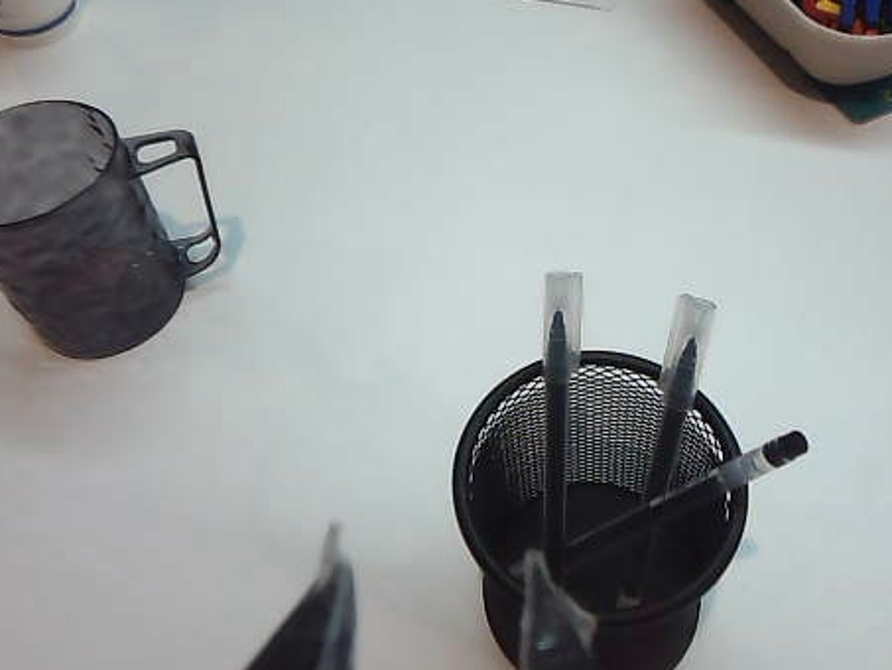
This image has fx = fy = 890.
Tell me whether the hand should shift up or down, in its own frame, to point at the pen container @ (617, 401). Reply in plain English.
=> It's down in the gripper's frame.
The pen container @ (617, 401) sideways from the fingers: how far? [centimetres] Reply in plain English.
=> About 4.1 cm to the right, I think.
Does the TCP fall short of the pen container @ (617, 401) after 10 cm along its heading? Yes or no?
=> yes
